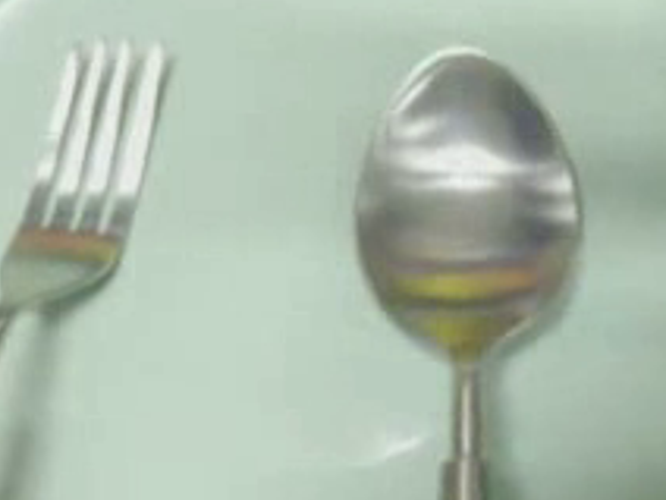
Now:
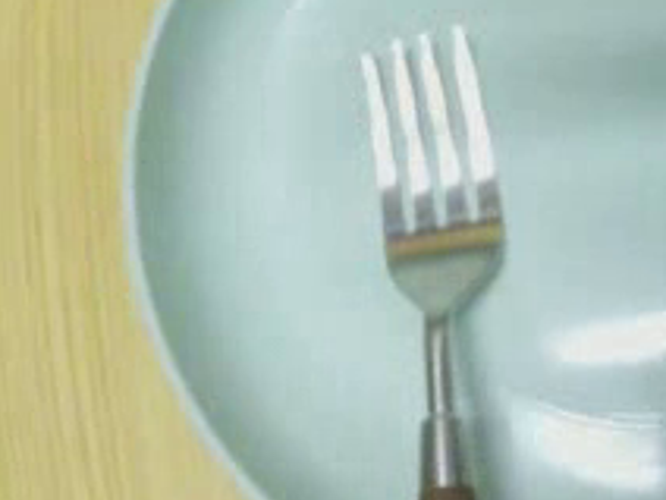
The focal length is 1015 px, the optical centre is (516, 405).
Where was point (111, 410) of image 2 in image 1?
out of view
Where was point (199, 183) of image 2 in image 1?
out of view
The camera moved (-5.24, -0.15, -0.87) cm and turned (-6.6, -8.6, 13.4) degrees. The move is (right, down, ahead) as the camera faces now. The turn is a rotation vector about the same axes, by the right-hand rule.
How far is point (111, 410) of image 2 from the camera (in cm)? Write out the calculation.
Match in image 1: out of view, so can't triangulate
Depth by eye ~ 21.0 cm
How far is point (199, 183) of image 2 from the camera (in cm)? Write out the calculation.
Match in image 1: out of view, so can't triangulate
Depth by eye ~ 19.1 cm
